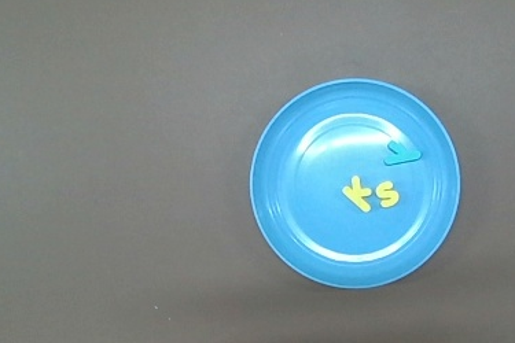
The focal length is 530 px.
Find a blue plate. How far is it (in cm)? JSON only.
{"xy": [355, 180], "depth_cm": 51.8}
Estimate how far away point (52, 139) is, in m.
0.54
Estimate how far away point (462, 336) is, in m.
0.53
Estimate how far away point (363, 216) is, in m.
0.52
